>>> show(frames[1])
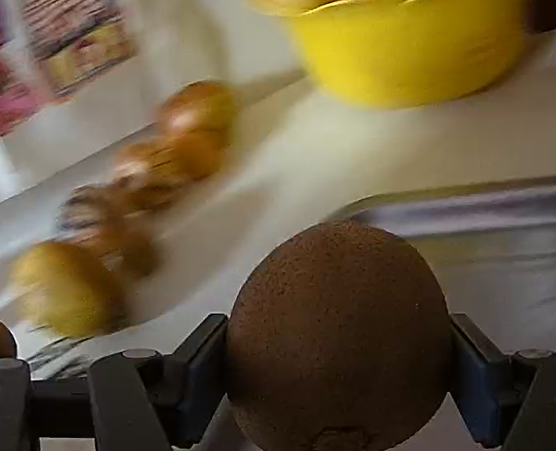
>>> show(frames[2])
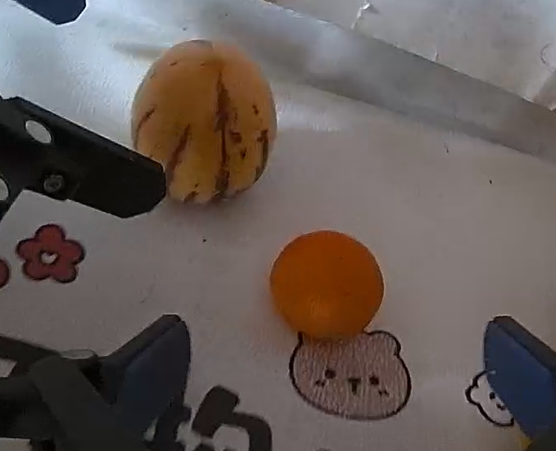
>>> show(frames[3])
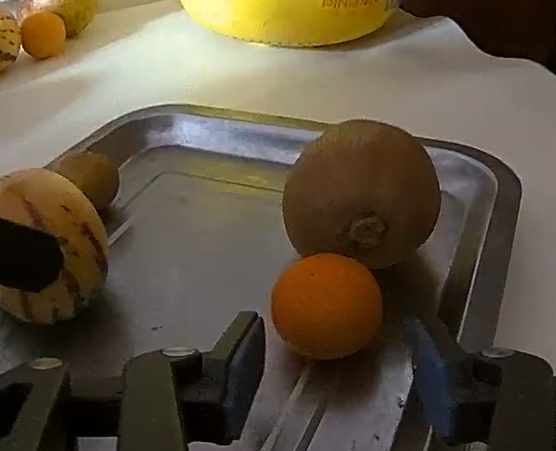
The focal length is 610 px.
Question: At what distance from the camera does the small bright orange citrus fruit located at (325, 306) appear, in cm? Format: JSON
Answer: {"estimate_cm": 17}

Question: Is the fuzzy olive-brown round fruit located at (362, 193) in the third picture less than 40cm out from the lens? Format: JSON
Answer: {"estimate": true}

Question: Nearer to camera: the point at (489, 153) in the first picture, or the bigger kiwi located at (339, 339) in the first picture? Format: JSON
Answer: {"estimate": "bigger kiwi located at (339, 339) in the first picture"}

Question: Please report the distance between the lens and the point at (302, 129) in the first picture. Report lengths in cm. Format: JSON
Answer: {"estimate_cm": 45}

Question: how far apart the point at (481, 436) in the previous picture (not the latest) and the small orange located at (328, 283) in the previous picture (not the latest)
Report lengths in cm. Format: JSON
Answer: {"estimate_cm": 7}

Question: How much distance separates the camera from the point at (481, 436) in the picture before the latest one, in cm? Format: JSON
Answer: {"estimate_cm": 18}

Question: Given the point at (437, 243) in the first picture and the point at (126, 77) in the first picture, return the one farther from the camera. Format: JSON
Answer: {"estimate": "point at (126, 77) in the first picture"}

